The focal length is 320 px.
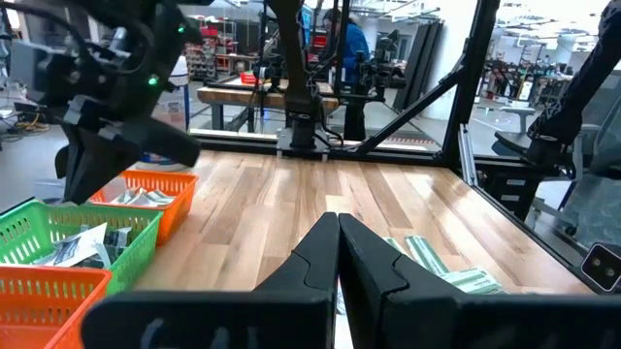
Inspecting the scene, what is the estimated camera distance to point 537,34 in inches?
139.76

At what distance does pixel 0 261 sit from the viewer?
31.0 centimetres

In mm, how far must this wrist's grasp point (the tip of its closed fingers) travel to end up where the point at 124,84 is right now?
257

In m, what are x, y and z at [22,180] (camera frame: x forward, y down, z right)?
(2.243, 0.021, -2.096)

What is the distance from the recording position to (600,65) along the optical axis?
625 mm

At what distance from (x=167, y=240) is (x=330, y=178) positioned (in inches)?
13.61

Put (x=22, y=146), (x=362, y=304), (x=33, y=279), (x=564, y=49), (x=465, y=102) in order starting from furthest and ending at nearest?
(x=564, y=49) > (x=22, y=146) > (x=465, y=102) > (x=33, y=279) > (x=362, y=304)

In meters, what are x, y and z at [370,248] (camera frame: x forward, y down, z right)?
(0.077, 0.017, 0.014)

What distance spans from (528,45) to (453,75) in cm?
388.3

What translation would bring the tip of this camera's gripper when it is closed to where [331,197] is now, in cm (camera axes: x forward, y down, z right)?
(46.0, 1.6, 2.3)

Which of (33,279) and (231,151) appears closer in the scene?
(33,279)

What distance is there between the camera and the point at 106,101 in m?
0.264

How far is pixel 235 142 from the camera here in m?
0.780

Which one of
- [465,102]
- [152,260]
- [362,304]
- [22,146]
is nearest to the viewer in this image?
[362,304]

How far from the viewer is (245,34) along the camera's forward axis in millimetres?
3736

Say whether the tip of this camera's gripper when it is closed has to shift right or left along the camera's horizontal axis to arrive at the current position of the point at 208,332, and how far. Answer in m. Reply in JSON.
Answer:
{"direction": "left", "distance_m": 0.022}

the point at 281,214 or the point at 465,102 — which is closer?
the point at 281,214

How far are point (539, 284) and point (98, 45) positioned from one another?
21.49 inches

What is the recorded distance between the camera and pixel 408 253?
0.423 m

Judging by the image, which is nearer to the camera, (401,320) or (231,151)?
(401,320)

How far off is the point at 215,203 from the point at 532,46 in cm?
439.7

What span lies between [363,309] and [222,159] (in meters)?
0.677

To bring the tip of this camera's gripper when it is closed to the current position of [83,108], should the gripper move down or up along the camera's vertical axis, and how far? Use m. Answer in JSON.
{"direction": "up", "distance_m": 0.078}

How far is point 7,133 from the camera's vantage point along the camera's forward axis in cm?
316.9

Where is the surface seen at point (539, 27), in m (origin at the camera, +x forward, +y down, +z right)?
(3.520, -1.704, 2.569)

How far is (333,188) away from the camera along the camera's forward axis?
60.8 centimetres

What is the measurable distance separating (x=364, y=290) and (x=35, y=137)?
4221mm
